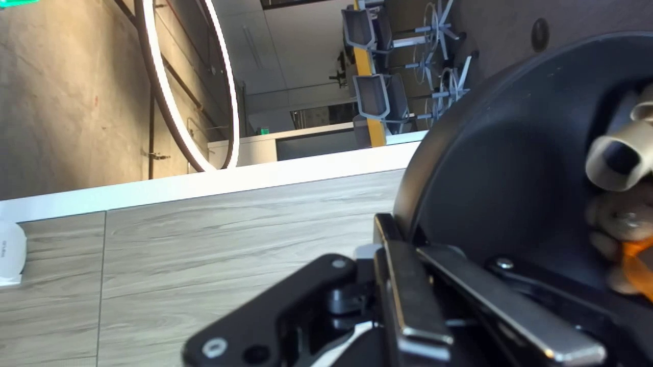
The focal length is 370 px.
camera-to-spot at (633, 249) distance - 19.0 cm
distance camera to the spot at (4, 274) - 127.6 cm
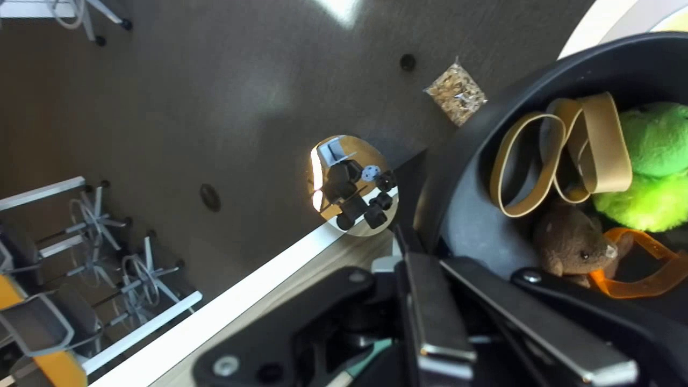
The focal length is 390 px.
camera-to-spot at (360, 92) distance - 178.7 cm
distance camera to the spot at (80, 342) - 256.9 cm
